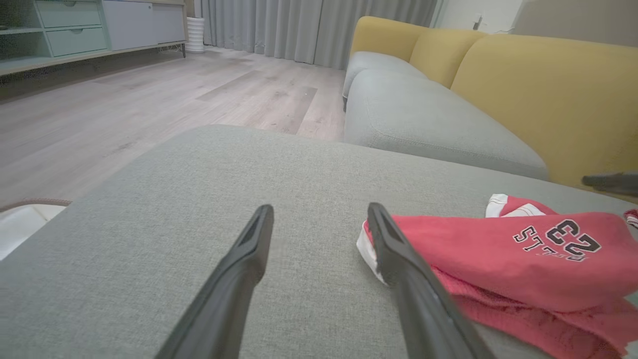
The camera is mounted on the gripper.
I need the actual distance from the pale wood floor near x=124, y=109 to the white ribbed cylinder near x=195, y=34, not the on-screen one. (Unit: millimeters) 2056mm
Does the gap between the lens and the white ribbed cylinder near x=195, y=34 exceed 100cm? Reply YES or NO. YES
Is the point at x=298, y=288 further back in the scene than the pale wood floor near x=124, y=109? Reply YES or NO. NO
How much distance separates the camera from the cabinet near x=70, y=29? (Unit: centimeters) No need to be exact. 140cm
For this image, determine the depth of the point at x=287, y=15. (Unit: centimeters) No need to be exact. 324cm
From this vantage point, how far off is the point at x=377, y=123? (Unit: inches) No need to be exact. 28in
